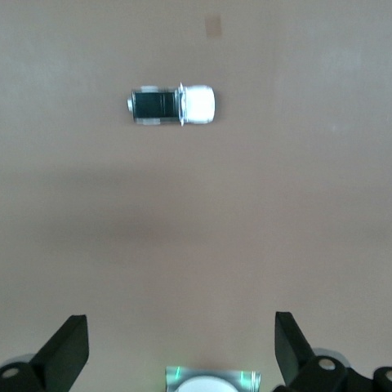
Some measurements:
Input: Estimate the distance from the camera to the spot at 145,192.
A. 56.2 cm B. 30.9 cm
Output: A.
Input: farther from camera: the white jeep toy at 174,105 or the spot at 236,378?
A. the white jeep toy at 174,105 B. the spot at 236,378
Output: B.
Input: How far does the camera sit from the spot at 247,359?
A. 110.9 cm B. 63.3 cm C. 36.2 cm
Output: B.
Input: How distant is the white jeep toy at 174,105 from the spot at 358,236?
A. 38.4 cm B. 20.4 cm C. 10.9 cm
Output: A.
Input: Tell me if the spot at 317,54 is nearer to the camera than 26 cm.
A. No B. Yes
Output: A.
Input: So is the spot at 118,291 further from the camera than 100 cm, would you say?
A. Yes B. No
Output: B.
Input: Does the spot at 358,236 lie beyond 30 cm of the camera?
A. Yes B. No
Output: A.
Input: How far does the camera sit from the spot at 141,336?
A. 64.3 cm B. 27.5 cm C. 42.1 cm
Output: A.
